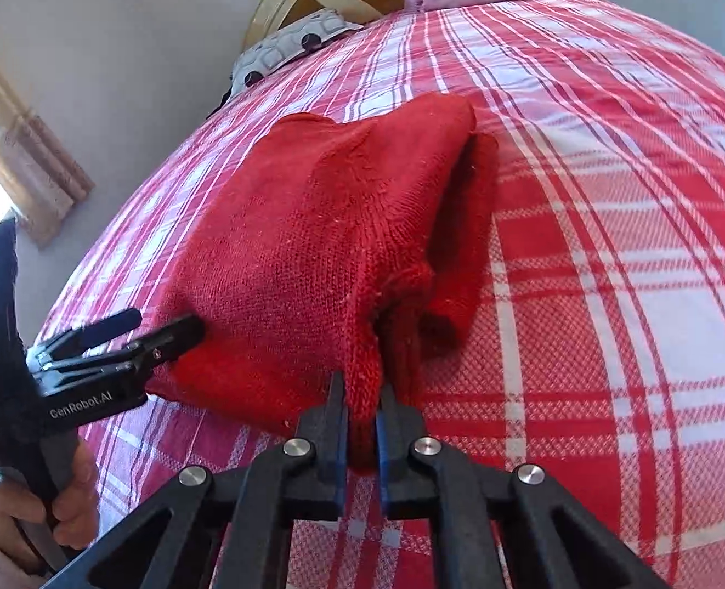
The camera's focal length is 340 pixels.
Which is farther away in this picture, pixel (166, 165) or the red knit garment at (332, 245)? Answer: pixel (166, 165)
Which is farther away in this picture, pixel (520, 197) or pixel (388, 6)? Answer: pixel (388, 6)
Which is farther away in this picture, pixel (388, 90) or pixel (287, 396)? Answer: pixel (388, 90)
